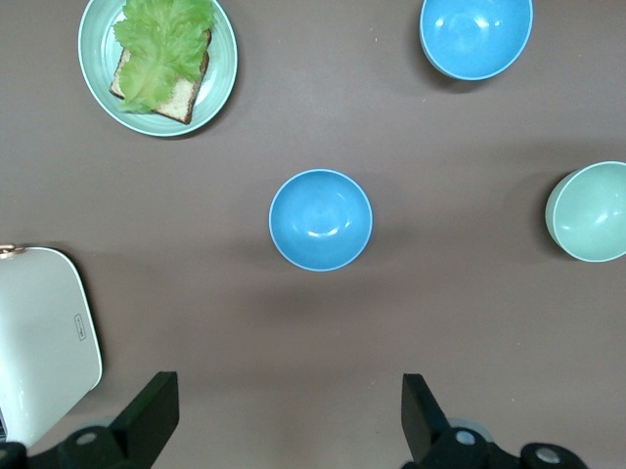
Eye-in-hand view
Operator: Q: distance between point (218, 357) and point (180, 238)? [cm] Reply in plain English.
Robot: In the real scene, point (218, 357) and point (180, 238) are separated by 19.2 cm, point to point.
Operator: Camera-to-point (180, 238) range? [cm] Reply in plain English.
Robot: From the viewpoint of this photo, point (180, 238) is 54.7 cm away.
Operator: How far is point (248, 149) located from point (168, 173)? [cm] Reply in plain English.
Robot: The direct distance between point (248, 149) and point (168, 173) works out to 11.8 cm.
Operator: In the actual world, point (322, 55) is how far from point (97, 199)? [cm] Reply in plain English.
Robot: The direct distance between point (322, 55) and point (97, 199) works out to 37.2 cm.
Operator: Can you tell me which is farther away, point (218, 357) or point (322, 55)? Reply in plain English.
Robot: Seen from the camera, of point (218, 357) and point (322, 55) the further one is point (218, 357).
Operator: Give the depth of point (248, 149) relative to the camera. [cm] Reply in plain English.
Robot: The range from the camera to point (248, 149) is 52.4 cm.
